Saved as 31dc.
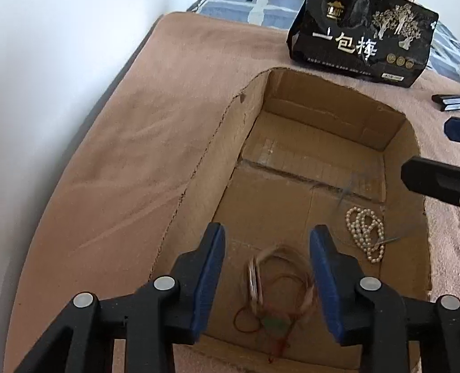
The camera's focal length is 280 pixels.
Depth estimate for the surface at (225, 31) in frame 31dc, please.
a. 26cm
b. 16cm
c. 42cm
c. 42cm
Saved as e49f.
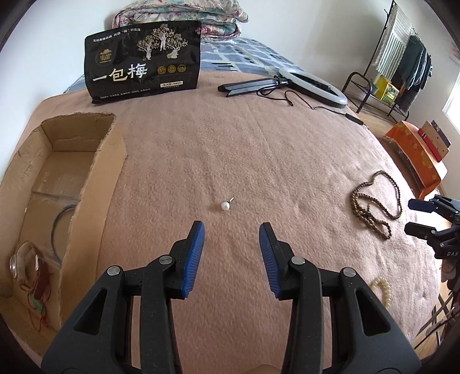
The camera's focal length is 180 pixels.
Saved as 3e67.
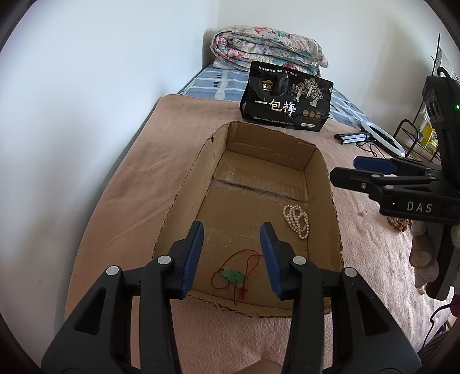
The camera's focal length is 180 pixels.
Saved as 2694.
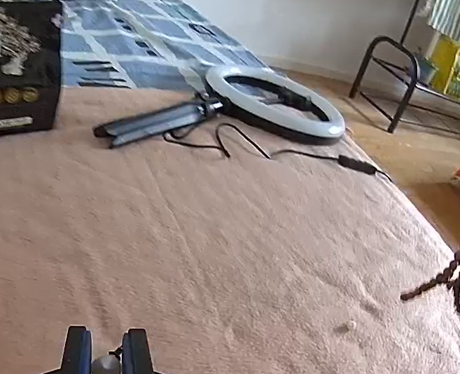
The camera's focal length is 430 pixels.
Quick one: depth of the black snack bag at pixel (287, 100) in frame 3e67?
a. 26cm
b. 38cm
b. 38cm
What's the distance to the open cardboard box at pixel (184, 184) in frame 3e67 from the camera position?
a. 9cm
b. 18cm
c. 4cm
b. 18cm
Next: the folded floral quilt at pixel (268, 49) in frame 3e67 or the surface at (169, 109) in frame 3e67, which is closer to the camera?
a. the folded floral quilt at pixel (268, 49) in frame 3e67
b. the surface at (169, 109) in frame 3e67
b. the surface at (169, 109) in frame 3e67
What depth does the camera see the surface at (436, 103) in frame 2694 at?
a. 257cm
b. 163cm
a. 257cm
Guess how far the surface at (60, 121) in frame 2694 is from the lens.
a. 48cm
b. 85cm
a. 48cm
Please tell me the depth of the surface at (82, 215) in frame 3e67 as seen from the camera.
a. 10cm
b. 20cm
b. 20cm
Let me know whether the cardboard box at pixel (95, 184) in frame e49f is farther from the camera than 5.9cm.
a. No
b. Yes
b. Yes
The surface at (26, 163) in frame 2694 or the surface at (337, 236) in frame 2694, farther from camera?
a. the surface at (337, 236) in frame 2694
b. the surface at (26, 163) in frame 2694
a. the surface at (337, 236) in frame 2694
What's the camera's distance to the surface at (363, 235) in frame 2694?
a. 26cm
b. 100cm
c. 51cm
c. 51cm
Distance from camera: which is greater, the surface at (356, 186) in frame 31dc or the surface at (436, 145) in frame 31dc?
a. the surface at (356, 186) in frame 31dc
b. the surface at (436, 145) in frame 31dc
b. the surface at (436, 145) in frame 31dc
